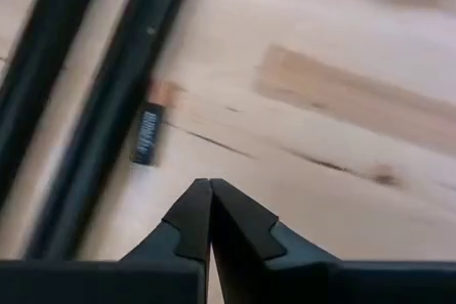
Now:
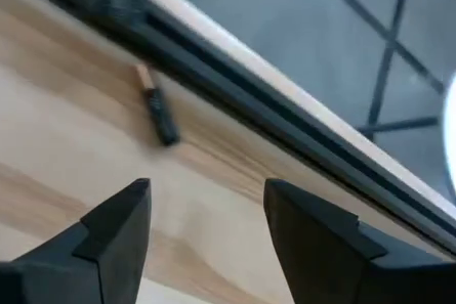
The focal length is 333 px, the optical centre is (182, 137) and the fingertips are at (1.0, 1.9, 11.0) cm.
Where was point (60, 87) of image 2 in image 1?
[431, 1]
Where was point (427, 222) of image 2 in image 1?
out of view
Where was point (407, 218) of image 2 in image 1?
out of view
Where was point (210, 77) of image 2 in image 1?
out of view
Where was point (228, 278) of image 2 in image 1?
out of view
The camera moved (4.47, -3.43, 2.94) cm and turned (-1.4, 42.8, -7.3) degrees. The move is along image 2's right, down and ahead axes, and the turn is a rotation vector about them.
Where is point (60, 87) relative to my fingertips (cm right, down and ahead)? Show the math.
Match in image 1: (431, 1)
Lens distortion: small
With the camera's turn undone = (431, 1) rotated by (1.4, -42.8, 7.3) degrees = (160, 32)
Parallax in x = 160 - 60 = 100 px
Pixels from centre = 160 - 182 = -22 px
Depth = (focal length * move right - pixels from centre * move ahead) / parallax = (333 * 4.47 - (-22) * 2.94) / 100 = (1488.51 - (-64.68)) / 100 = 1553.19 / 100 = 15.5 cm
Right of the camera = (x - centre x) * depth / focal length = (60 - 182) * 15.5 / 333 = -5.7 cm
Down from the camera = (y - centre y) * depth / focal length = (87 - 137) * 15.5 / 333 = -2.3 cm
Offset = (right, down, depth) - fingertips = (-5.7, -2.3, 15.5) - (1.0, 1.9, 11.0) = (-6.7, -4.2, 4.5) cm
Would closing now pinch that exact spot? no
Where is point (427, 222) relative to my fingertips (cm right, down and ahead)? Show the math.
Match in image 1: out of view, so can't triangulate
Depth ≈ 25.4 cm
Right of the camera ≈ 19.0 cm
Down from the camera ≈ 6.6 cm
Offset = (right, down, depth) - fingertips = (19.0, 6.6, 25.4) - (1.0, 1.9, 11.0) = (18.0, 4.7, 14.4) cm
Would closing now pinch that exact spot? no
